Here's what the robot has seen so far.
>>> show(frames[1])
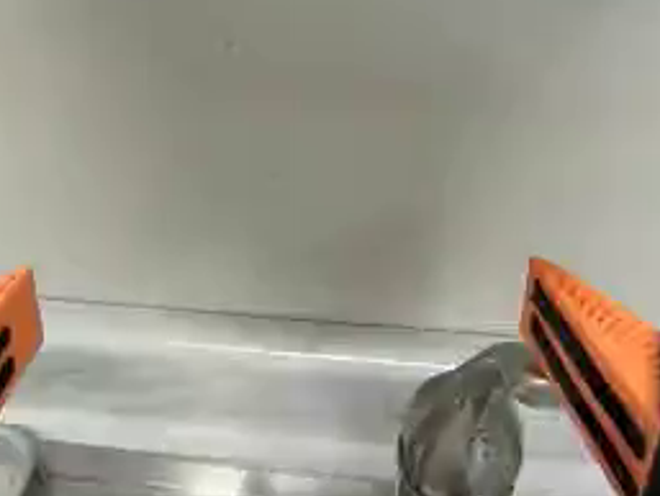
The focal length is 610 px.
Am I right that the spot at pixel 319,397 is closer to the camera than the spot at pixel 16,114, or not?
Nope.
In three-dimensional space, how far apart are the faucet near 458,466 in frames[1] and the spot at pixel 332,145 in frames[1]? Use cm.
14.2
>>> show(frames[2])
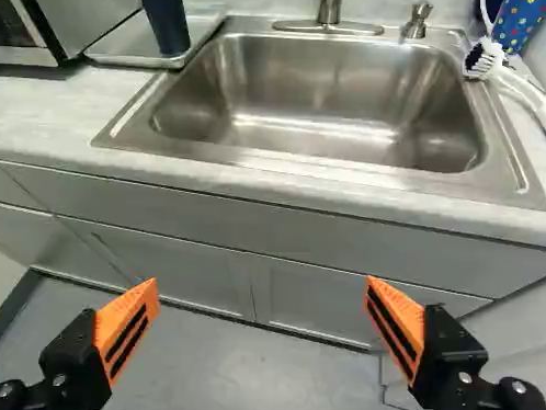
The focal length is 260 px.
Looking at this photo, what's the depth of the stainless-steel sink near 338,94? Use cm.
70.4
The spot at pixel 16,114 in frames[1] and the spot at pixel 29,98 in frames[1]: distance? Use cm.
1.4
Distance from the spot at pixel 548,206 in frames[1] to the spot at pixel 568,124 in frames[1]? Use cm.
5.2
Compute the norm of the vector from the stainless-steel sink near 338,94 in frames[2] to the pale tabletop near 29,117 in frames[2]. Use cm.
66.1
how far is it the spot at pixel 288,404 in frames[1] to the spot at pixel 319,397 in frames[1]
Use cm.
2.3
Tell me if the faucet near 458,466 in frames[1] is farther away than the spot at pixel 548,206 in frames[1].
Nope.
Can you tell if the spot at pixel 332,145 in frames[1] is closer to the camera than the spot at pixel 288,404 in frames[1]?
Yep.
